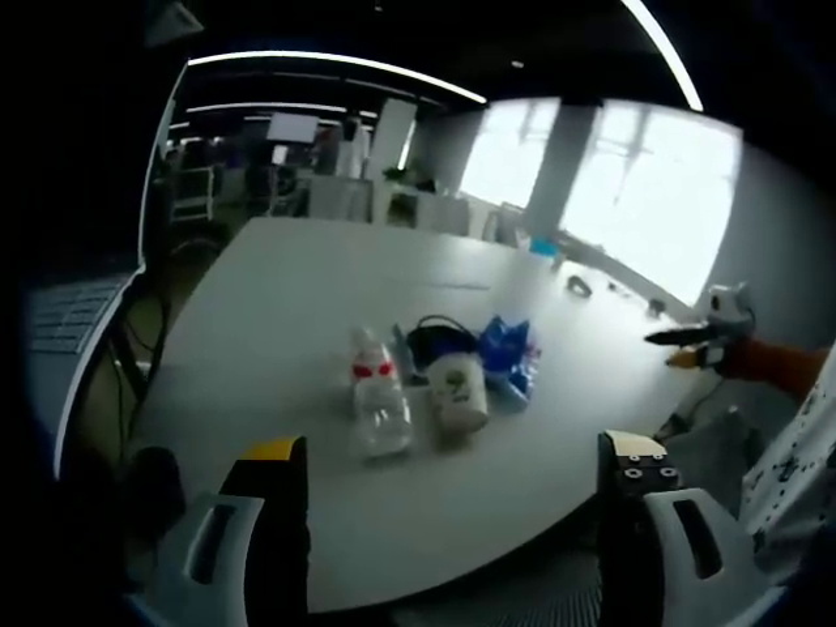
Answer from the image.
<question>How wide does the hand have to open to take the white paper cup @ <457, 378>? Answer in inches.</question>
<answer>2.4 inches.</answer>
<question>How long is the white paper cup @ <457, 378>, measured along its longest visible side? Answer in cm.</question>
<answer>9.5 centimetres.</answer>
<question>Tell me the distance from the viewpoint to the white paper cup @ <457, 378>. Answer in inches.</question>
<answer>12.4 inches.</answer>
